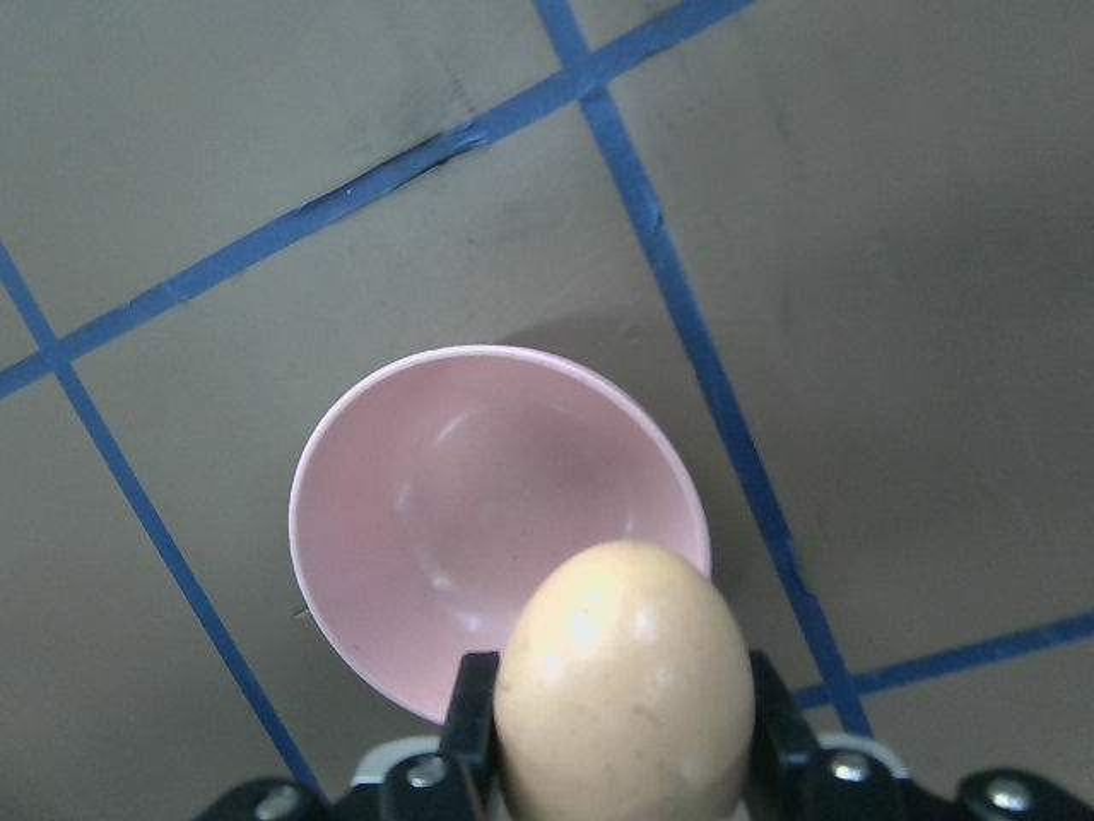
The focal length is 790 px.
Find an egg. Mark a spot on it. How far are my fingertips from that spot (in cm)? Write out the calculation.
Where the fingertips would meet: pixel (612, 697), depth ≈ 16.0 cm
Egg: pixel (624, 705), depth ≈ 12.3 cm
Forward = object depth - fingertip depth = 12.3 - 16.0 = -3.7 cm
Right of the fingertips ≈ -0.1 cm
Down from the fingertips ≈ -1.2 cm
Straight-line distance = sqrt(forward^2 + right^2 + down^2) = sqrt((-3.7)^2 + (-0.1)^2 + (-1.2)^2) = 3.9 cm
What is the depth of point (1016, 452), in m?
0.26
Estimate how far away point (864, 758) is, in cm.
11.2
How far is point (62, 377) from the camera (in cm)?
32.3
